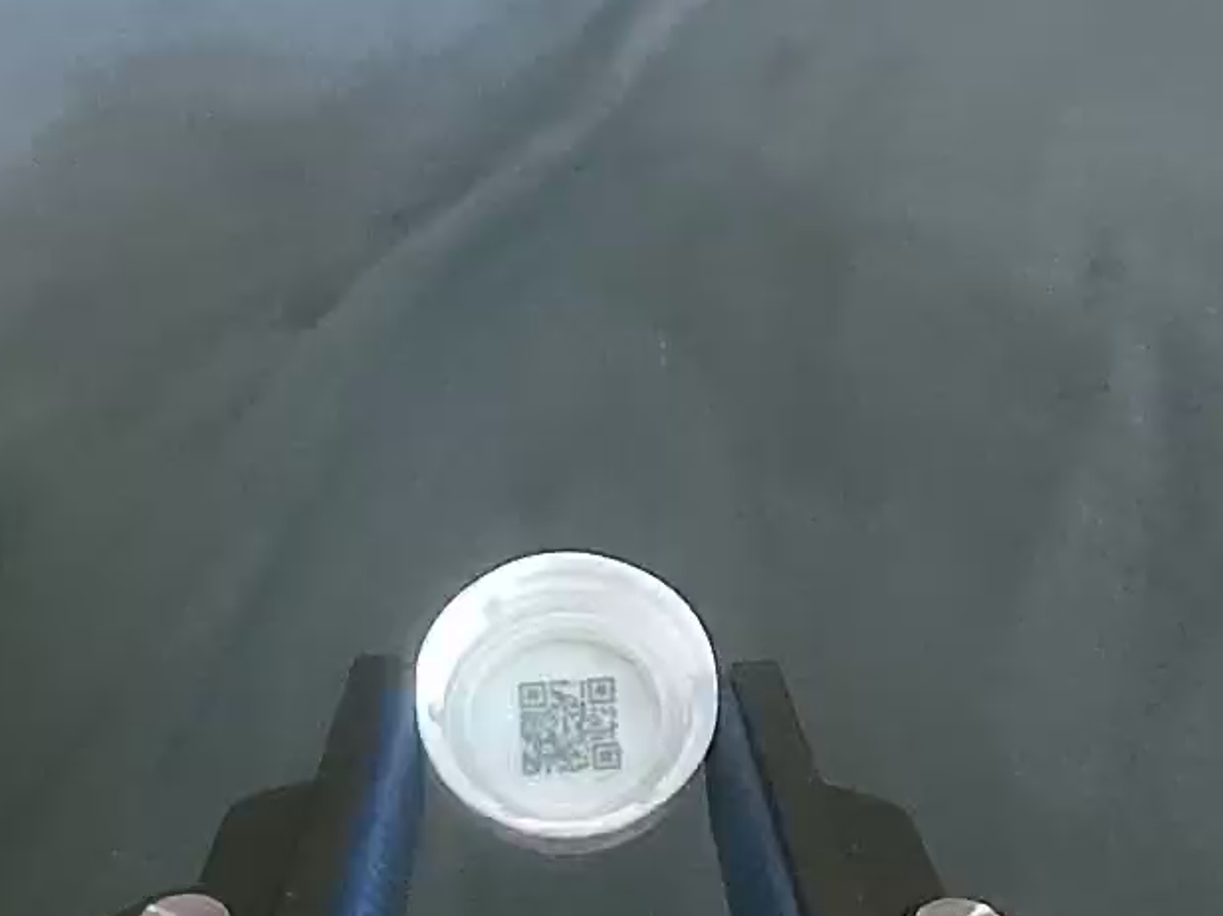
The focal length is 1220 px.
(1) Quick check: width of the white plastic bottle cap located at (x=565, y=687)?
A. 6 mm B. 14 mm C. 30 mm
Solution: C
